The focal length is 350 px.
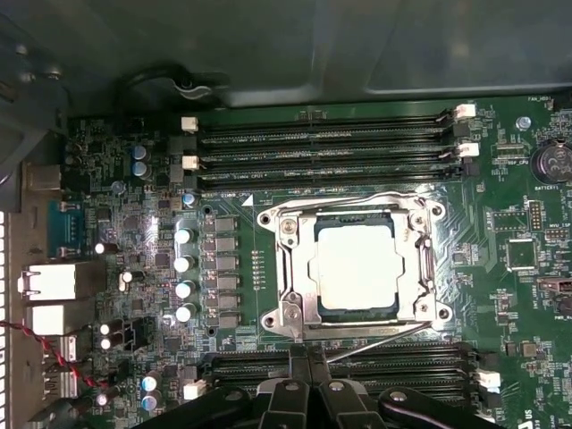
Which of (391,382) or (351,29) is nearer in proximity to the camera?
(351,29)

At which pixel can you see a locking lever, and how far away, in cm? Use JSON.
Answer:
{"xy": [376, 343], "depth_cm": 18.9}

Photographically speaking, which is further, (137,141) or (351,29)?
(137,141)

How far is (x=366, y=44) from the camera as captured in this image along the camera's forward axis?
0.145 meters

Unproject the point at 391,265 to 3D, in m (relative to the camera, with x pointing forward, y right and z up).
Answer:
(0.186, 0.055, -0.025)

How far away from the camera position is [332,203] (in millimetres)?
192

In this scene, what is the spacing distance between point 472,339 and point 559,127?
5.03 inches

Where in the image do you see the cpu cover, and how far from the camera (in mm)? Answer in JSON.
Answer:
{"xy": [298, 260], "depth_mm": 189}

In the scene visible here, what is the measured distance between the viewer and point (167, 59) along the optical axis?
151 millimetres

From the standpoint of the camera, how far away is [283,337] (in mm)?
191

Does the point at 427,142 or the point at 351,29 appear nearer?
the point at 351,29

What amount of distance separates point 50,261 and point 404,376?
0.639 feet

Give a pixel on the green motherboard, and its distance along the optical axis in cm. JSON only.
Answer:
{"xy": [500, 295], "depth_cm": 19.1}

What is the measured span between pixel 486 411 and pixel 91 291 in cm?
20.7

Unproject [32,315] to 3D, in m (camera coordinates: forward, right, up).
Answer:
(0.167, -0.121, -0.046)

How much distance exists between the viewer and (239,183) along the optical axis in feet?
0.641

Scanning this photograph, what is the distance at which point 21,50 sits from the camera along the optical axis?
0.431ft

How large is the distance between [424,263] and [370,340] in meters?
0.051

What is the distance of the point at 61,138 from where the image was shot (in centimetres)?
19.8

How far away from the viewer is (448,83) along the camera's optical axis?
18.5cm
